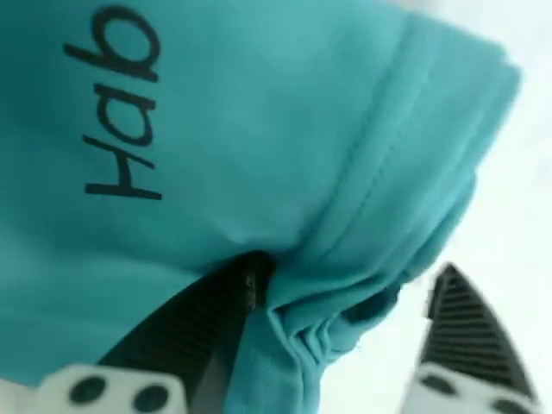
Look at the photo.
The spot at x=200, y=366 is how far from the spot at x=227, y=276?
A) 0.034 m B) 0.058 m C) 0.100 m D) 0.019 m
A)
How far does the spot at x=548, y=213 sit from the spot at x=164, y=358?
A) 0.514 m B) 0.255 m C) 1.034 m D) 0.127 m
D)
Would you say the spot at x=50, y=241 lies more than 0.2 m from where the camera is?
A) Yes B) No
B)
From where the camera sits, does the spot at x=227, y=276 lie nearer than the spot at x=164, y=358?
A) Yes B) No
B)
